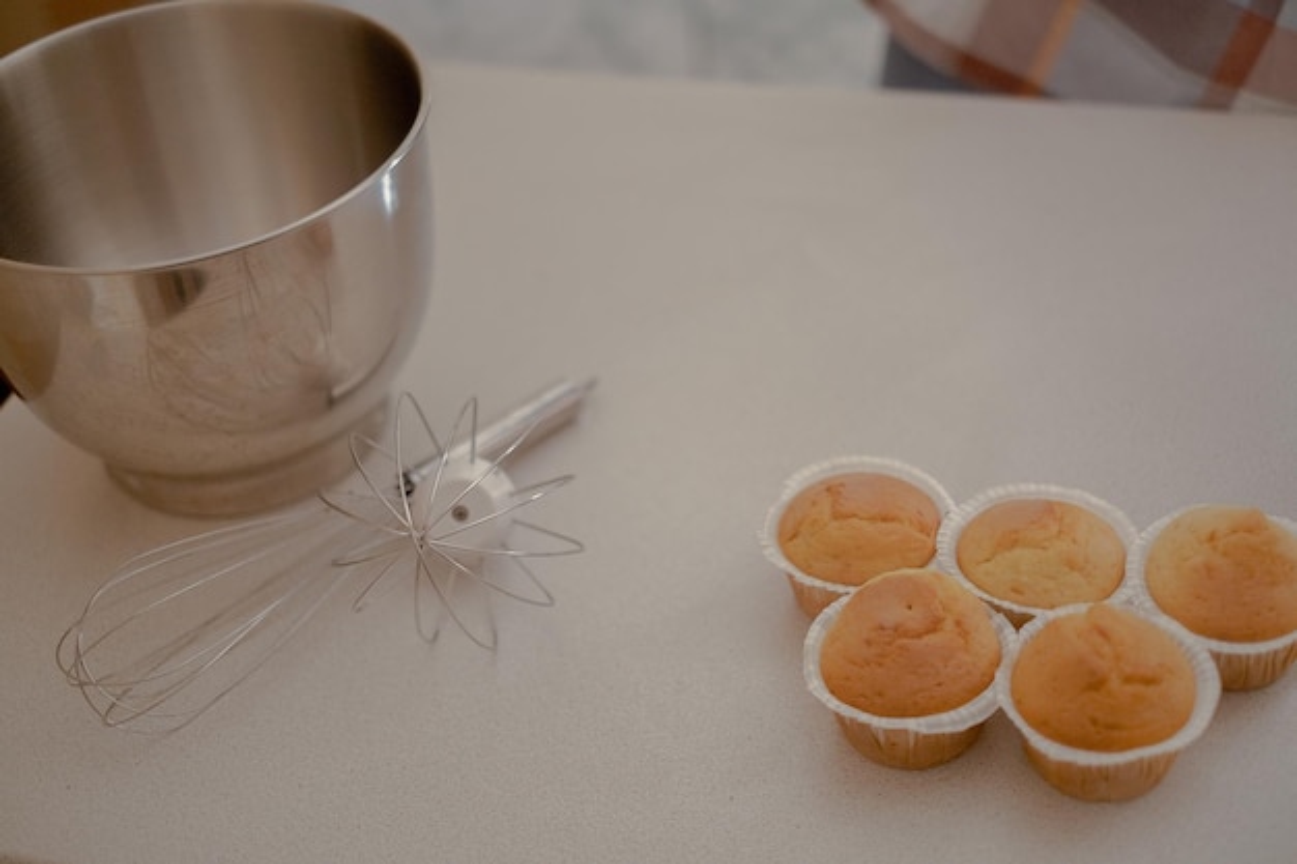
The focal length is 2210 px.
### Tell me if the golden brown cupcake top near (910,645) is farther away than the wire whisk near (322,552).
no

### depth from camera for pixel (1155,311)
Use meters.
0.952

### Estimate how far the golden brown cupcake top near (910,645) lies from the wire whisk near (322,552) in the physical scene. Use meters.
0.254

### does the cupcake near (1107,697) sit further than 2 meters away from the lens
no

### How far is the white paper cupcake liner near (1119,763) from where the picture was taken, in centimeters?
72.7

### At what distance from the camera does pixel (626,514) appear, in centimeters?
88.6

